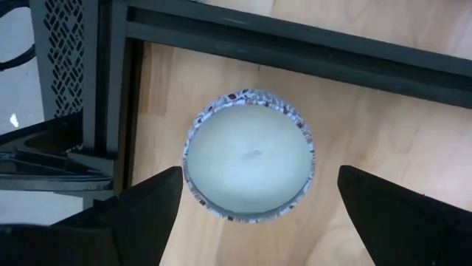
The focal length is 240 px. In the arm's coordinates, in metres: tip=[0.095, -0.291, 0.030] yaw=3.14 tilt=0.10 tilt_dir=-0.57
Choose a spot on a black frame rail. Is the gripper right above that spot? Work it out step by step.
Black frame rail: pixel (295, 44)
Going straight down, the gripper lands at: (259, 167)
Error right in the image ≈ 0.016 m
Error up in the image ≈ 0.057 m
Image right, in the arm's axes = (cos(yaw), sin(yaw)) = (cos(3.14), sin(3.14)) = (-1.000, 0.002)
Image up, in the arm's axes = (-sin(yaw), cos(yaw)) = (-0.002, -1.000)
Move = error right * image right + error up * image up = 0.016 * (-1.000, 0.002) + 0.057 * (-0.002, -1.000) = (-0.016, -0.057) m
Target = tip + move = (0.095, -0.291) + (-0.016, -0.057) = (0.079, -0.348) m
Distance to move = sqrt((-0.016)^2 + (-0.057)^2) = 0.059 m
Lined up (within 0.02 m)? 0.059 >= 0.02, so no
